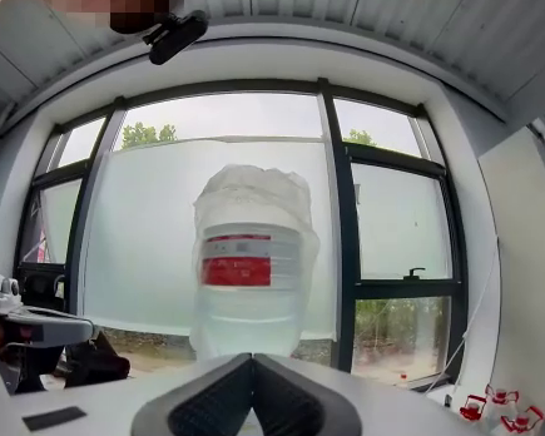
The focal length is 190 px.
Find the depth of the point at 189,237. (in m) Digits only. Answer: 0.987
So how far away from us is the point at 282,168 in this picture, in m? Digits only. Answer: 1.142
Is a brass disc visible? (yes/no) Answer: No
